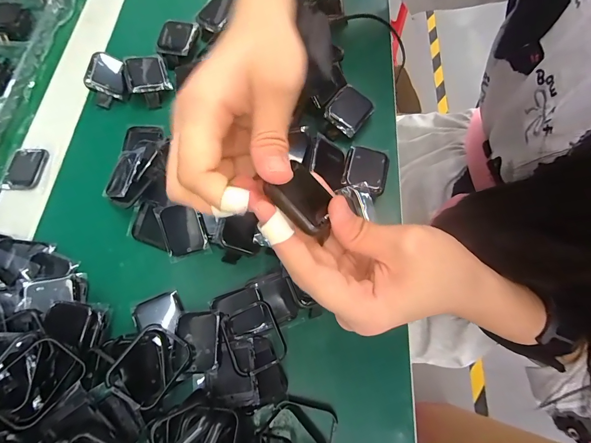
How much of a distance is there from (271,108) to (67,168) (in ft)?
0.726

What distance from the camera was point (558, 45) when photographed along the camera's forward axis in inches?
7.91

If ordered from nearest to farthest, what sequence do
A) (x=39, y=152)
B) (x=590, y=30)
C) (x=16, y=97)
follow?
(x=590, y=30) < (x=39, y=152) < (x=16, y=97)

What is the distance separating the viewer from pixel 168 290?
0.771 feet

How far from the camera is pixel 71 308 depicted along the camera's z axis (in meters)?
0.216

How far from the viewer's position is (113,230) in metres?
0.256

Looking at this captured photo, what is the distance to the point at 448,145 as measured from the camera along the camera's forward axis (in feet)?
1.332

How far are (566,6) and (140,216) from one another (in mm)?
326

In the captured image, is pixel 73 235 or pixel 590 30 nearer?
pixel 590 30

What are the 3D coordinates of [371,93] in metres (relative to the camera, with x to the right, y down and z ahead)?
(0.076, -0.128, 0.313)

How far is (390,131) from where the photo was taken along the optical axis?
0.966ft

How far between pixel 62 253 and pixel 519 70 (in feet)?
1.244

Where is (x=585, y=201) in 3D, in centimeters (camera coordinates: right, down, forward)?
(16.1, -1.1, 17.3)

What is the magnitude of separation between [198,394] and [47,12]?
0.417 metres

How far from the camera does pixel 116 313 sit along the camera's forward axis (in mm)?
225

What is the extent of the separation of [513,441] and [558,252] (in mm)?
592

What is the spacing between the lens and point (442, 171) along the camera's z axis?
389mm

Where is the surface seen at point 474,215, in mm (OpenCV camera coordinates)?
(142, -4, 248)

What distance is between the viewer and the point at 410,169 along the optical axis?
42.6cm

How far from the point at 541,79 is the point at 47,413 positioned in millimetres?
381

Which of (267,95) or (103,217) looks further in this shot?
(103,217)

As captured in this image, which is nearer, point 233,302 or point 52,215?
point 233,302

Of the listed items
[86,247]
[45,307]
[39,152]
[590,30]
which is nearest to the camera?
[590,30]
